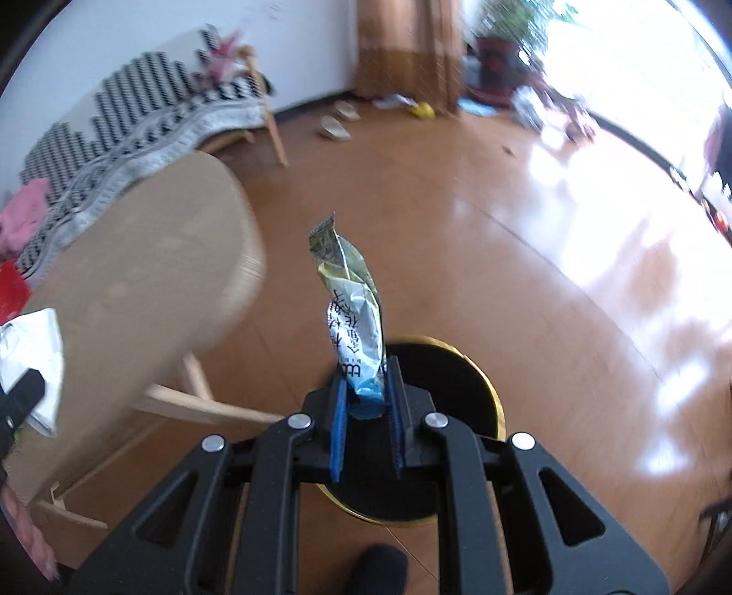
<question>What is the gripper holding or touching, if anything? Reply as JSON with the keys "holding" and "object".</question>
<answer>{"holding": true, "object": "crumpled wrapper with printed writing"}</answer>
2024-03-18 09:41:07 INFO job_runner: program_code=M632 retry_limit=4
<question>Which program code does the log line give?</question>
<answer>M632</answer>
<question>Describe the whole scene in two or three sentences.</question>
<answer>A dark gripper holds a crumpled wrapper over a black bin with a gold-coloured rim, in a room with a shiny brown floor. A light-coloured table with a curved edge is on the left, with a seat draped in black-and-white patterned cloth behind it. At the back are a brown curtain and a potted plant, and bright light comes in from the right.</answer>
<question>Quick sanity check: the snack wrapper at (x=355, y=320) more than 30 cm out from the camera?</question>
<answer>No</answer>
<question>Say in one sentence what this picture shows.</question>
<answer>A gripper is holding a used wrapper above a black bin in a bright room with a glossy brown floor.</answer>
